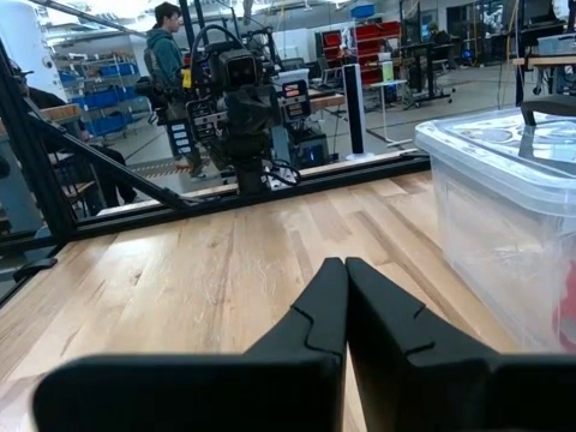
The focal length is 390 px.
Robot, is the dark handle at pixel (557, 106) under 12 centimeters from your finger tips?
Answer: Nope.
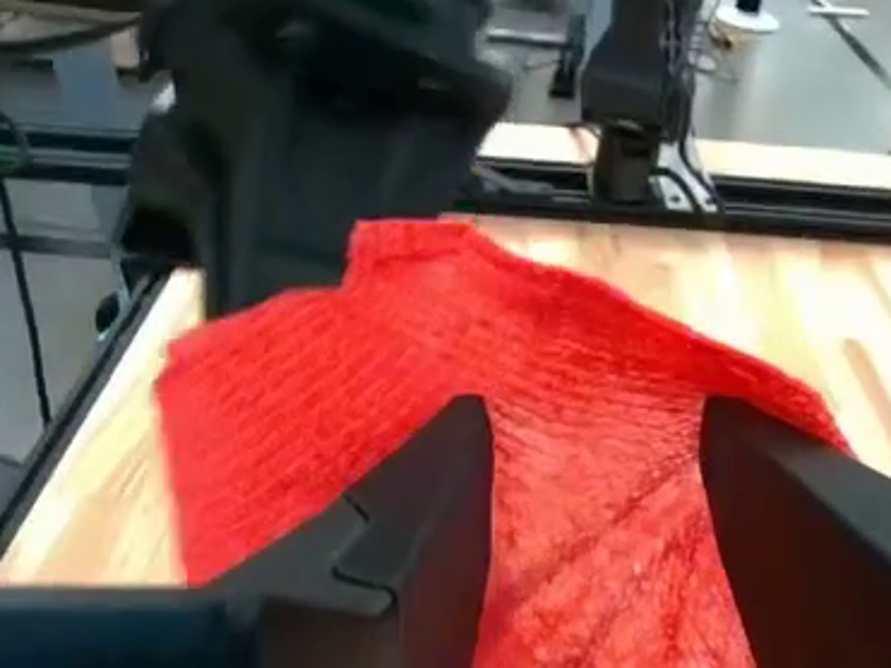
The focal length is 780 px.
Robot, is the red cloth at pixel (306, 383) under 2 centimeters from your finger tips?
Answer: Nope.
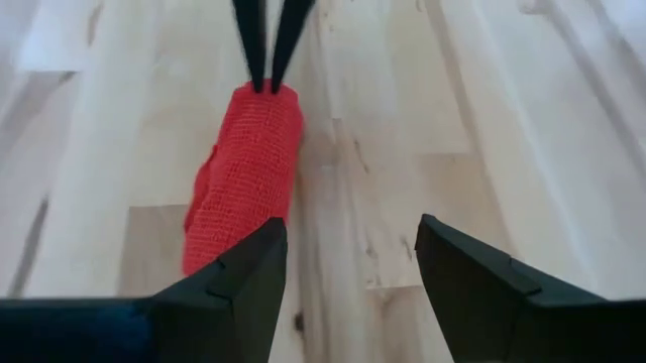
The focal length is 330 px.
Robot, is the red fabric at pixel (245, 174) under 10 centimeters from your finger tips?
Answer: Yep.
